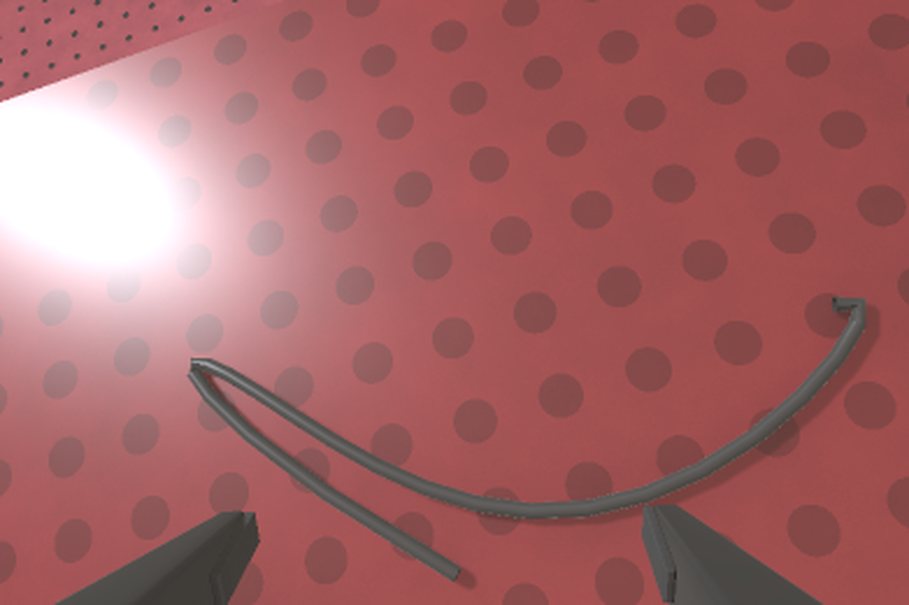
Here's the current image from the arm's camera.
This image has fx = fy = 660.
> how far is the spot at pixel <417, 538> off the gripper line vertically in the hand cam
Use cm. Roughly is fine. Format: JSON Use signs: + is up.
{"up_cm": -7}
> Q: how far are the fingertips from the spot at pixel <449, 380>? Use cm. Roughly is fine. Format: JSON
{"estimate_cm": 11}
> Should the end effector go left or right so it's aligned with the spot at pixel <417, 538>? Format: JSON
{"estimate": "left"}
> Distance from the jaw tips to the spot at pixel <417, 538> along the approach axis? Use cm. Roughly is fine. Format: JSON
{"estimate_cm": 8}
